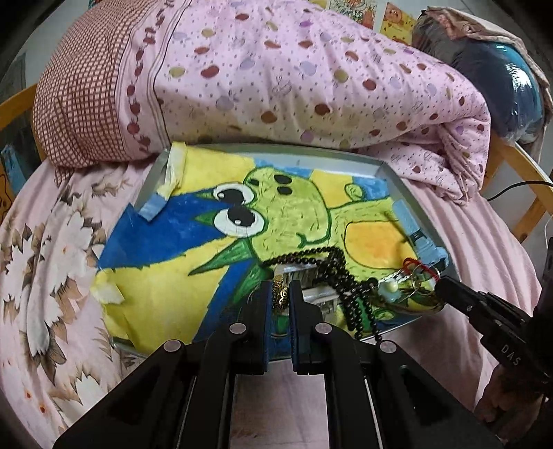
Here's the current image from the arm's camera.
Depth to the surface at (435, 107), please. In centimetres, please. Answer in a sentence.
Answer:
The camera sees the surface at (435, 107) at a depth of 20.6cm.
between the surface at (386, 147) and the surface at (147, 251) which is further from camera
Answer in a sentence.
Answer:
Ranking the surface at (386, 147) and the surface at (147, 251) by depth, the farther comes out as the surface at (386, 147).
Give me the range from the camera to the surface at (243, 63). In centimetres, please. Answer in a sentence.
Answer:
From the look of it, the surface at (243, 63) is 17.4cm from the camera.
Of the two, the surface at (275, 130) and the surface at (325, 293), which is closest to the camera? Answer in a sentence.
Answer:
Between the surface at (275, 130) and the surface at (325, 293), the lens is nearest to the surface at (325, 293).
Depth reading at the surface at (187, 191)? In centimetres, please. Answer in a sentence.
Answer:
The photo places the surface at (187, 191) at a depth of 23.9cm.
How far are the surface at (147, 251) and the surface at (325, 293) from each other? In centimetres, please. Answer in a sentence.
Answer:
Measured in 3D, the distance from the surface at (147, 251) to the surface at (325, 293) is 16.0cm.
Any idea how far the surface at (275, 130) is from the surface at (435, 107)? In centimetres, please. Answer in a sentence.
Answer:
The 3D distance between the surface at (275, 130) and the surface at (435, 107) comes to 24.5cm.
